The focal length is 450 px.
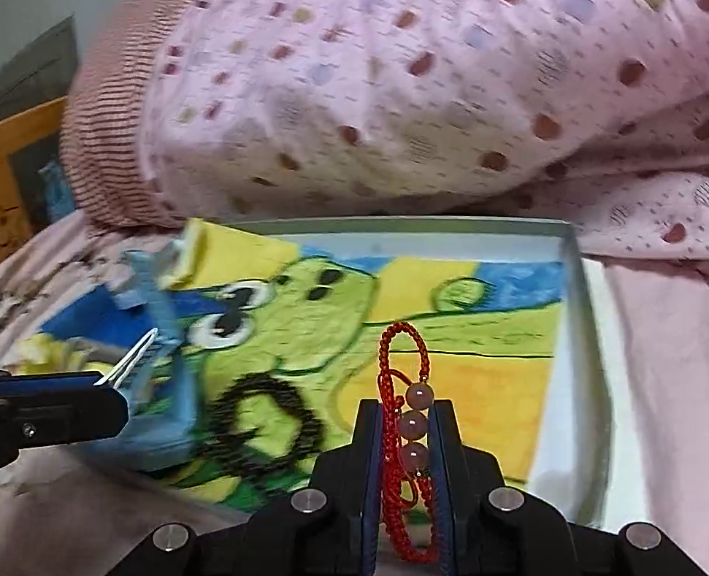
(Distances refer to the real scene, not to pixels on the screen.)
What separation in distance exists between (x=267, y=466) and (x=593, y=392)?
16.4 centimetres

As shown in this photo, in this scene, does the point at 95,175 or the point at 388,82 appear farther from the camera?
the point at 95,175

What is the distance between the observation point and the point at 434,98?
0.893ft

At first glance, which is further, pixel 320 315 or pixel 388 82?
pixel 320 315

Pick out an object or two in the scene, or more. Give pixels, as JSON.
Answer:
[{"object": "red cord bracelet", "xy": [407, 434]}]

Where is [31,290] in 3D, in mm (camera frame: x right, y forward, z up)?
(-380, 426, 0)

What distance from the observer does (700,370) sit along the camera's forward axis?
0.19 metres

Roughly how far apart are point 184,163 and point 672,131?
422 mm

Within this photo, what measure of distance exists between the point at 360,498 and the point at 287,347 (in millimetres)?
218

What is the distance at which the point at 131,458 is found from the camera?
0.20 meters

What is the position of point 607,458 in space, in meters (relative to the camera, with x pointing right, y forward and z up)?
(0.094, 0.142, -0.065)

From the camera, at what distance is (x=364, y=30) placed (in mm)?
301

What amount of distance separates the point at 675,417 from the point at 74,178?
669 mm

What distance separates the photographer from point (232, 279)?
38.6cm

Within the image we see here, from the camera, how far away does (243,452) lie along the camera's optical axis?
222mm

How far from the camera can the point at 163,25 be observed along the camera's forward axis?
0.43 m

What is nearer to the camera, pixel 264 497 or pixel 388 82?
pixel 264 497

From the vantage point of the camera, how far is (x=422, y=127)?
0.943 feet
